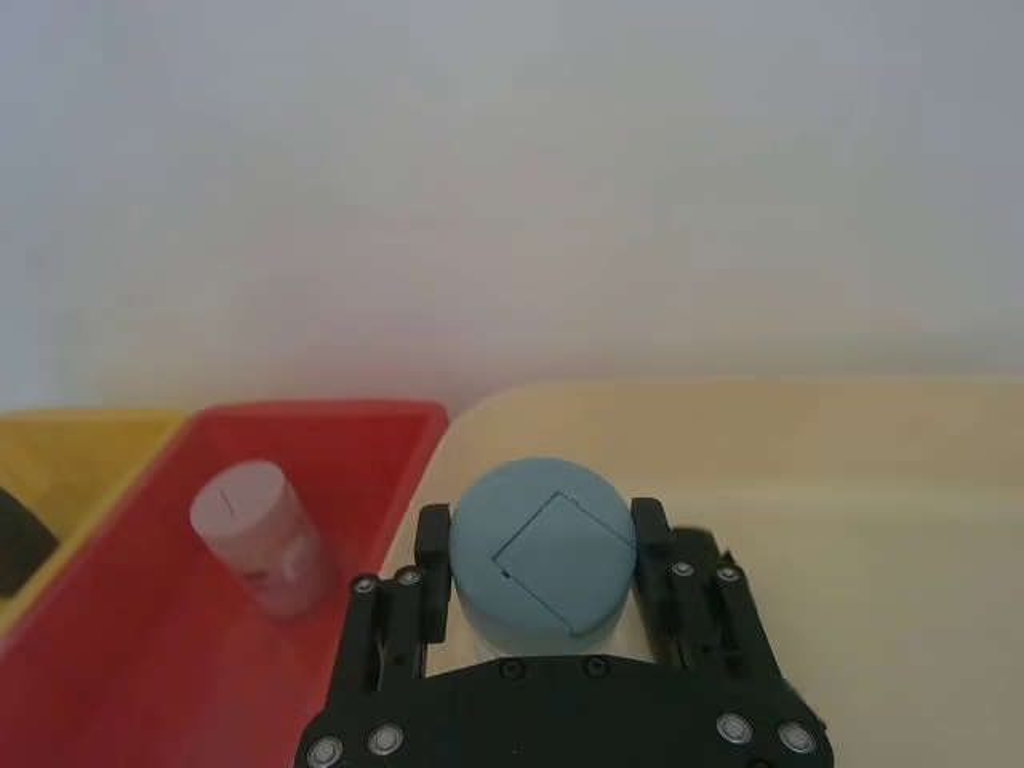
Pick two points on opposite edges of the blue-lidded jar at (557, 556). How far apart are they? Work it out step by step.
Actual size: about 4.5 cm
Edges: (452, 556), (636, 556)
Apparent size = 636 - 452 = 184 px
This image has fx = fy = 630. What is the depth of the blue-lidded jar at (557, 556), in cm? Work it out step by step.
Depth = focal length * actual size / apparent size = 630 * 4.5 / 184 = 15.4 cm
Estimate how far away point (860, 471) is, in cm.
33.1
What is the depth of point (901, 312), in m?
0.324
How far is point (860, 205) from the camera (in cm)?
29.8
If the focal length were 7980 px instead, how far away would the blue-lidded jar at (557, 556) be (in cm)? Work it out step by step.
Depth = focal length * actual size / apparent size = 7980 * 4.5 / 184 = 195.2 cm
